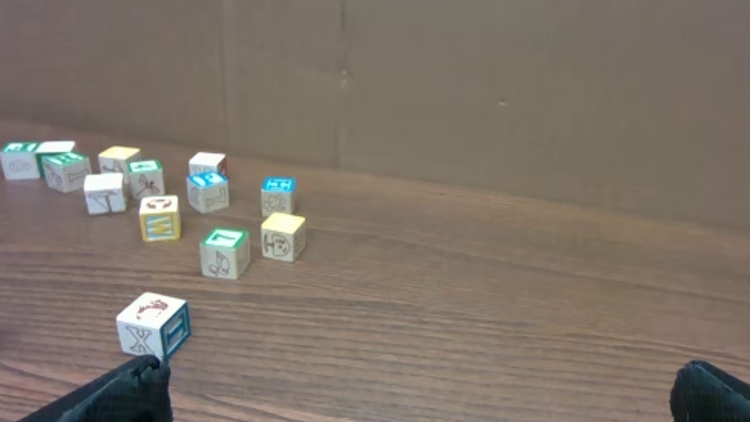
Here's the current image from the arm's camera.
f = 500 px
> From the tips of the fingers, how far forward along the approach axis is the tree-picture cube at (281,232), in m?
0.309 meters
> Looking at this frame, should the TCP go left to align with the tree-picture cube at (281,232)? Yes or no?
yes
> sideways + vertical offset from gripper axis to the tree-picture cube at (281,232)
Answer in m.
0.136 meters to the left; 0.132 meters down
